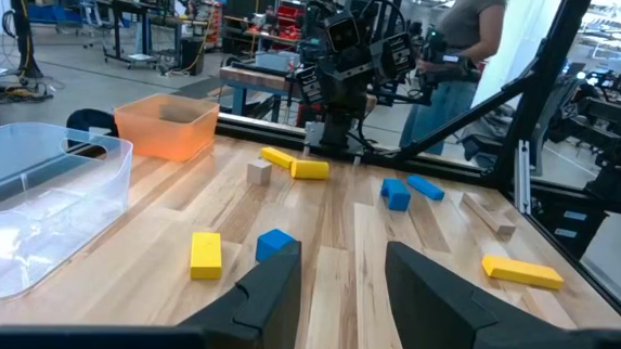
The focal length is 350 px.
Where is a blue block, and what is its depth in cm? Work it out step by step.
Location: (273, 236)
Opposite edges: (256, 252), (285, 233)
Span in pixels = sqrt((285 - 256)^2 + (252 - 233)^2) = 35 px
Physical span ≈ 3.7 cm
Depth = focal length * physical span / span in pixels = 350 * 3.7 / 35 = 37.0 cm
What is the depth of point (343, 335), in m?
0.307
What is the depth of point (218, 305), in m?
0.066
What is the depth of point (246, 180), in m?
0.563
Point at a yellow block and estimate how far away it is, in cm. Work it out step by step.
Location: (504, 269)
Opposite edges: (483, 264), (562, 280)
Span in pixels = sqrt((562 - 483)^2 + (280 - 264)^2) = 81 px
Physical span ≈ 9.8 cm
Depth = focal length * physical span / span in pixels = 350 * 9.8 / 81 = 42.3 cm
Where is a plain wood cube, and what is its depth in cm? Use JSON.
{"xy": [258, 167], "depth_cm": 54.4}
